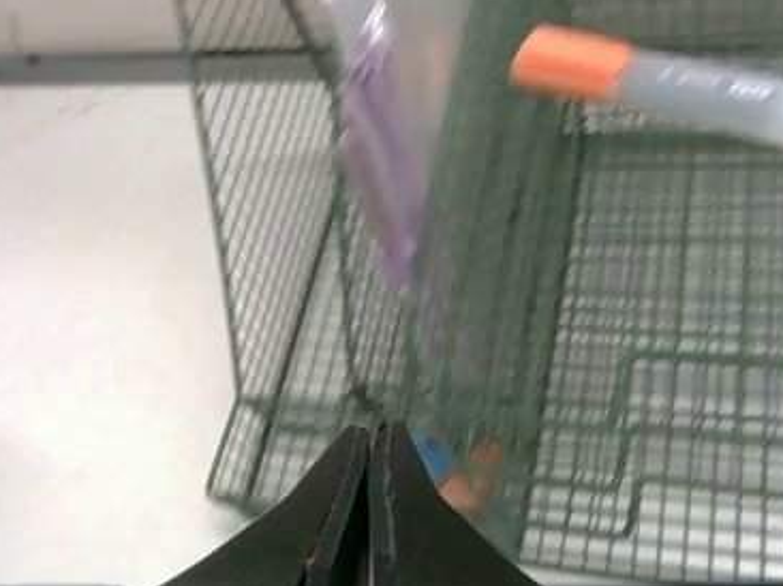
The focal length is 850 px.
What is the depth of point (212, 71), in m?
0.745
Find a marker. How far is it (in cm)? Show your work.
Position in the image: (679, 86)
Opposite edges: (666, 127), (682, 56)
Apparent size = √((682 - 666)² + (127 - 56)²) = 73 px
True size ≈ 2.5 cm
Distance from the camera = focal length × true size / apparent size = 850 × 2.5 / 73 = 29.1 cm
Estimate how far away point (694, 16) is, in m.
0.530
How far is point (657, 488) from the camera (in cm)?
46.6
